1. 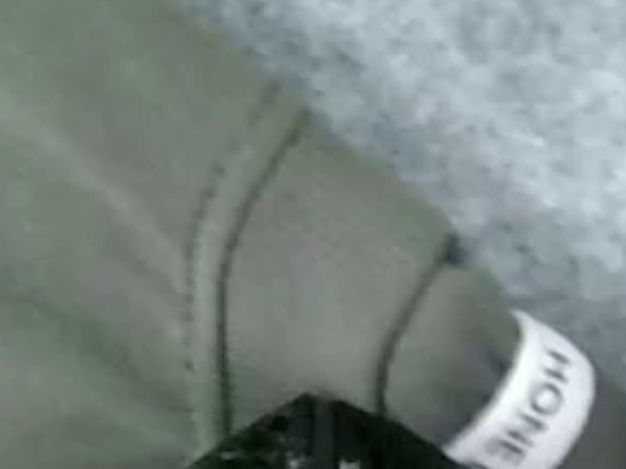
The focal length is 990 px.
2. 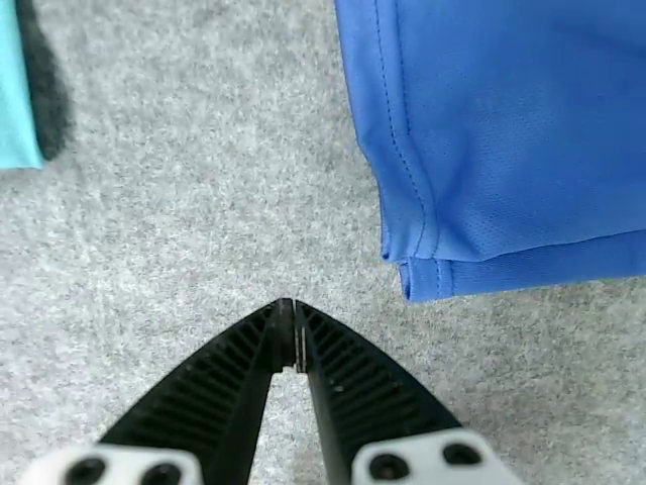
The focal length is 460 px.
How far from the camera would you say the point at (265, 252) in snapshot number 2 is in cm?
18.3 centimetres
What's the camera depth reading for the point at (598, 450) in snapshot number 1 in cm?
11.4 centimetres
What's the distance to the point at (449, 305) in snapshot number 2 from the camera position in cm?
19.2 centimetres
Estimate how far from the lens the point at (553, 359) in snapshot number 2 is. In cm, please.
20.0 centimetres
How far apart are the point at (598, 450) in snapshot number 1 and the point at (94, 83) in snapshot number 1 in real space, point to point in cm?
6.9 centimetres
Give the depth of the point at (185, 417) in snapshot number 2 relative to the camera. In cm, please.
8.6 centimetres
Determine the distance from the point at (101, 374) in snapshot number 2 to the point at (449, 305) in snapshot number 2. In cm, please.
15.6 centimetres
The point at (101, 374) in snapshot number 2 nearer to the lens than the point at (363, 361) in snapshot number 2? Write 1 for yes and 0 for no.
0
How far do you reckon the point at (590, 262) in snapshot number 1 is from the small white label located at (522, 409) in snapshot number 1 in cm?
1.9 centimetres
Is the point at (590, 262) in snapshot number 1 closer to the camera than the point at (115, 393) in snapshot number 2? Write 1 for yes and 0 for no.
1
